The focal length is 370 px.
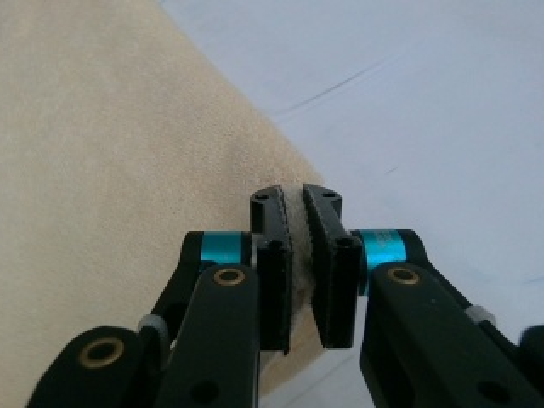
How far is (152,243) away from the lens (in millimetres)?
159

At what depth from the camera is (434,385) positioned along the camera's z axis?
50 mm

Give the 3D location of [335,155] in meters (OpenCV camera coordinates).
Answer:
(0.031, -0.024, 0.182)

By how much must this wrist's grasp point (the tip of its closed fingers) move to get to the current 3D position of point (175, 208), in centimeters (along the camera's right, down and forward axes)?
(-4.7, -0.4, 5.2)

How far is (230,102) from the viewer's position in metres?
0.184

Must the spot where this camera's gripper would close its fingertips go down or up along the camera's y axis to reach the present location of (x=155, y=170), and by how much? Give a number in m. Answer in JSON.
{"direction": "up", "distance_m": 0.022}

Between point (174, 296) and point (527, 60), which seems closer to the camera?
point (174, 296)

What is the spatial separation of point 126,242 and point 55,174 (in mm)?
59

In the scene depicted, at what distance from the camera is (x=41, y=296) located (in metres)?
0.149

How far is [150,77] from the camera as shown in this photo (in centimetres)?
19.9

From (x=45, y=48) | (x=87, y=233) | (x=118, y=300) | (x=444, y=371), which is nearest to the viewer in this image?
(x=444, y=371)

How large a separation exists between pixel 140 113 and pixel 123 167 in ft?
0.107

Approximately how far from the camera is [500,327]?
0.140 meters

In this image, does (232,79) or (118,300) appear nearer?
(118,300)

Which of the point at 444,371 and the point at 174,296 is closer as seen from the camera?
the point at 444,371

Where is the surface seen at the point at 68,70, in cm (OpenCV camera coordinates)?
(-12.2, -8.0, 21.5)

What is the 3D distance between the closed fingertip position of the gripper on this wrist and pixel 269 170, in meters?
0.054

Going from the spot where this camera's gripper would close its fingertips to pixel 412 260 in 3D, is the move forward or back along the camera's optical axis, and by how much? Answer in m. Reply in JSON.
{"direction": "back", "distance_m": 0.032}

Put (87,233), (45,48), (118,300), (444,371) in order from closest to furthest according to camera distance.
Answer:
(444,371) → (118,300) → (87,233) → (45,48)

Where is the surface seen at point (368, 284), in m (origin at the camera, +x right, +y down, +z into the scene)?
(0.021, 0.018, 0.081)

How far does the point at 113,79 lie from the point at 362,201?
0.153m

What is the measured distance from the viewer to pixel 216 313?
0.061 metres

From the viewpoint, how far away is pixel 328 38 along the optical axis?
22.8 centimetres

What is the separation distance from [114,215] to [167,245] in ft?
0.105

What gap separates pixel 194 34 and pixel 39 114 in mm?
105

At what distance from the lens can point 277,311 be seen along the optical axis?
0.261 ft
